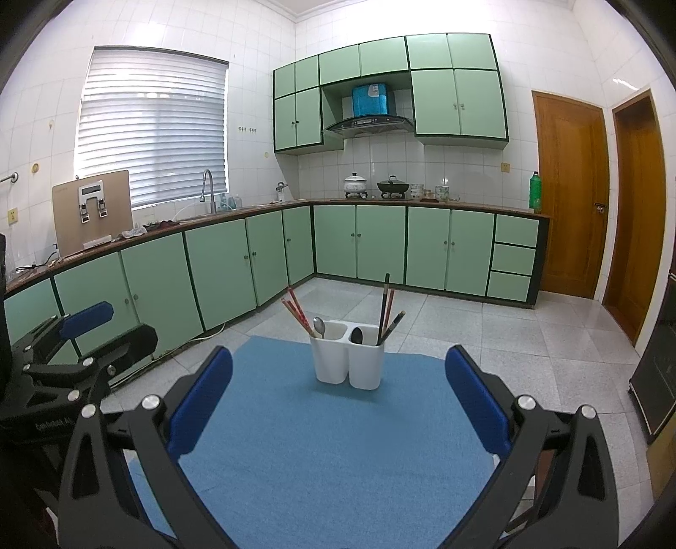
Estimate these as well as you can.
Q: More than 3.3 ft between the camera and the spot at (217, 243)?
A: yes
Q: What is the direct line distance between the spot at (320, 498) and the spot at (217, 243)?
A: The estimated distance from the spot at (217, 243) to the spot at (320, 498) is 5 ft.
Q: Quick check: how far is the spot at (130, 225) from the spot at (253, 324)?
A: The spot at (130, 225) and the spot at (253, 324) sit about 4 ft from each other.
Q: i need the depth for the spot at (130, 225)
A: The distance from the camera to the spot at (130, 225) comes out to 4 ft.
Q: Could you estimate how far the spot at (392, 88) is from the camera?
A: The depth of the spot at (392, 88) is 7 ft.
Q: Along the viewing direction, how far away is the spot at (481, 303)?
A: The estimated depth of the spot at (481, 303) from the camera is 6 ft.
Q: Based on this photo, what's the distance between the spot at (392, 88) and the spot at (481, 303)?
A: From the spot at (392, 88) to the spot at (481, 303) it is 7 ft.
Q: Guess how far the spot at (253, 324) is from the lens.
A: From where the picture was taken, the spot at (253, 324) is about 6 ft away.
